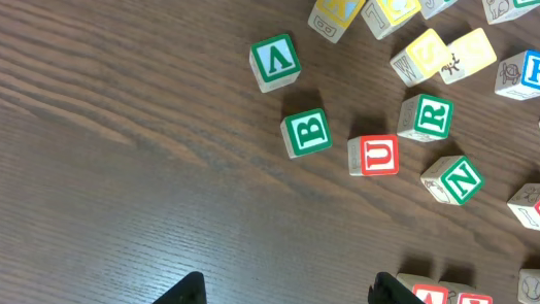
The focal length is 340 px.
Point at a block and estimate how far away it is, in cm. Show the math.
Location: (527, 71)
Edges: (521, 99), (531, 51)
Span in pixels = √((531 − 521)² + (99 − 51)²) = 49 px
Actual span ≈ 4.0 cm
Depth = focal length × actual span / span in pixels = 340 × 4.0 / 49 = 27.8 cm
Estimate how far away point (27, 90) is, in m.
0.251
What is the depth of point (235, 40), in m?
0.271
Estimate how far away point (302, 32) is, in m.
0.278
